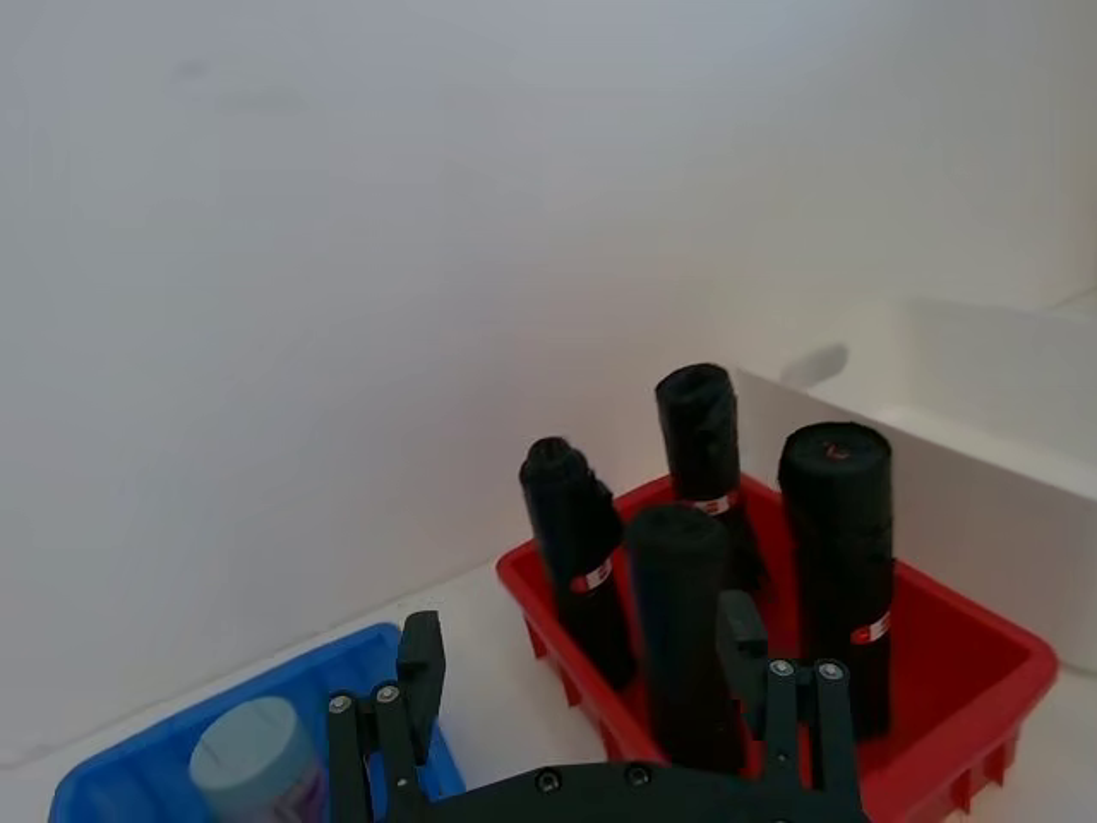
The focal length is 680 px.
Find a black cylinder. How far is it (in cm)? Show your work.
Position in the image: (835, 463)
Edge pixels: (798, 582), (894, 579)
Apparent size = √((894 − 798)² + (582 − 579)²) = 96 px
Real size ≈ 4.1 cm
Distance = focal length × real size ÷ apparent size = 680 × 4.1 ÷ 96 = 29.0 cm
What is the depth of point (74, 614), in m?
0.422
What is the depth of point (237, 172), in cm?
38.6
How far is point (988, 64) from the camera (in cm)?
60.1
